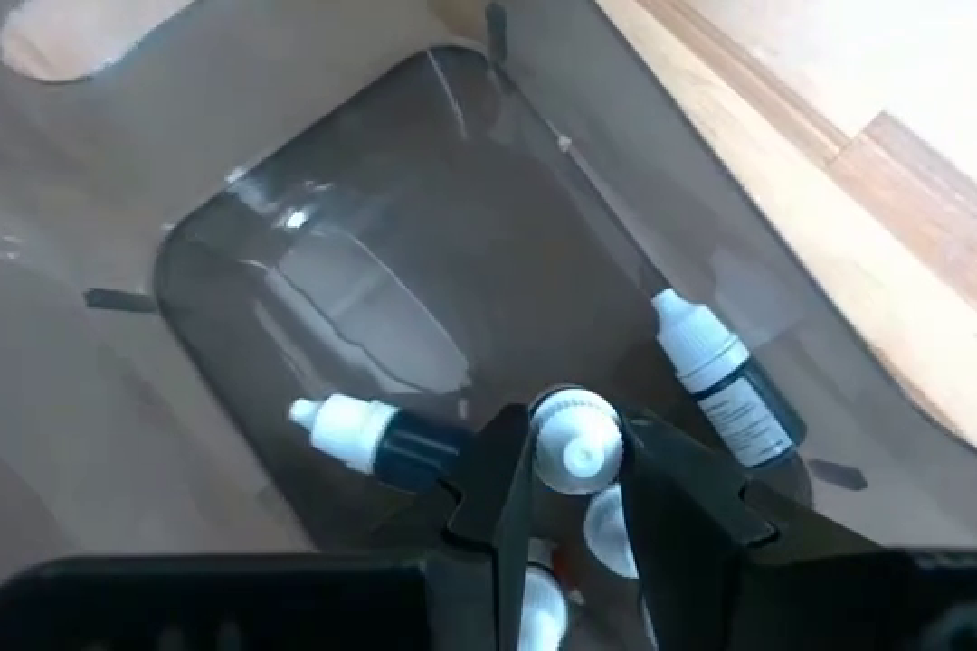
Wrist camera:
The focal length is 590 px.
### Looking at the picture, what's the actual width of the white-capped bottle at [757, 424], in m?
0.017 m

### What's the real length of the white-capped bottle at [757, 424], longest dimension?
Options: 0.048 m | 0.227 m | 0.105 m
0.048 m

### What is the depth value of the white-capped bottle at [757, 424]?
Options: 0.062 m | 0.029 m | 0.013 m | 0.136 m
0.136 m

